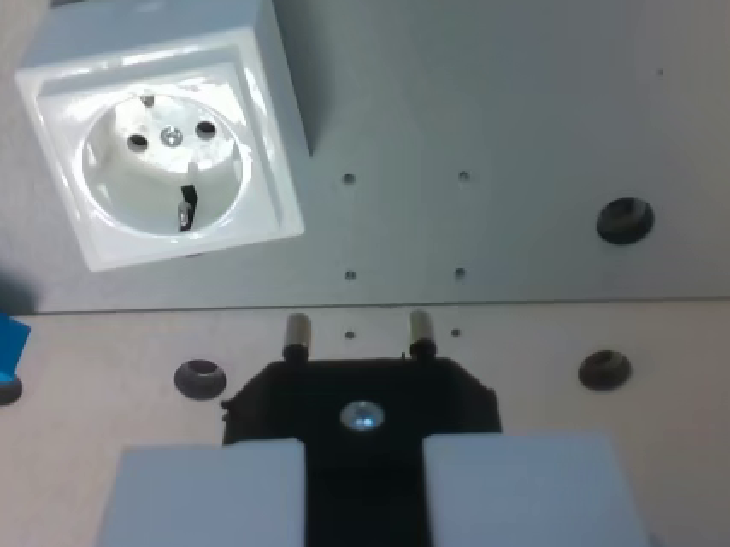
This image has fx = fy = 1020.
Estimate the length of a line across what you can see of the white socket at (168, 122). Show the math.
Real size ≈ 7.1 cm
Edge pixels: (43, 146), (295, 98)
Apparent size = √((295 - 43)² + (146 - 98)²) = 257 px
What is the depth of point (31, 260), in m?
0.337
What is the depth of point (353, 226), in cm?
33.2
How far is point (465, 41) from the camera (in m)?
0.302
